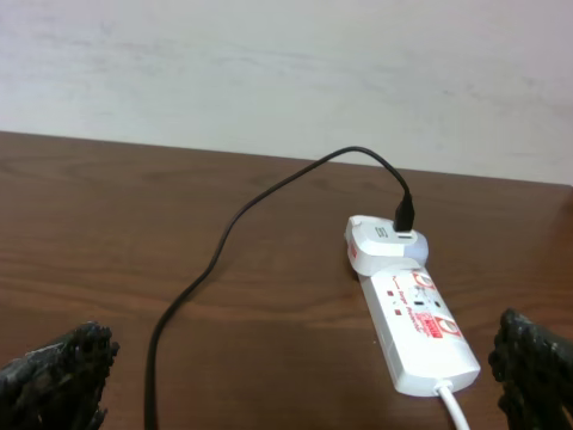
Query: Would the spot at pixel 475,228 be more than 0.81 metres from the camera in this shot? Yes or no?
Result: no
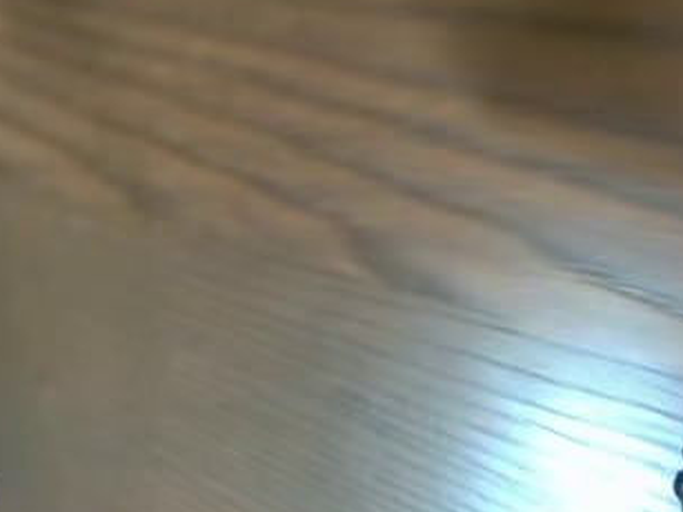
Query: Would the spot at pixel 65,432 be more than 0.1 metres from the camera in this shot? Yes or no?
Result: yes
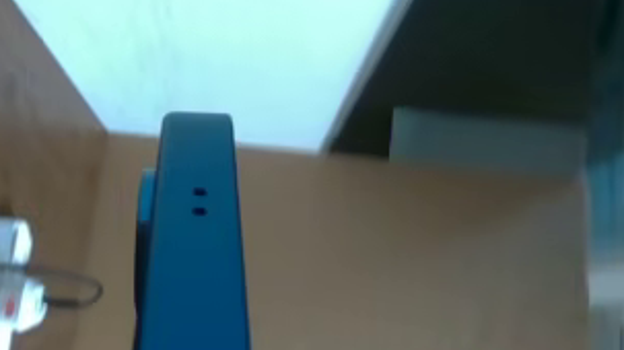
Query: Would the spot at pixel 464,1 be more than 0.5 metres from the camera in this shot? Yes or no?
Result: yes
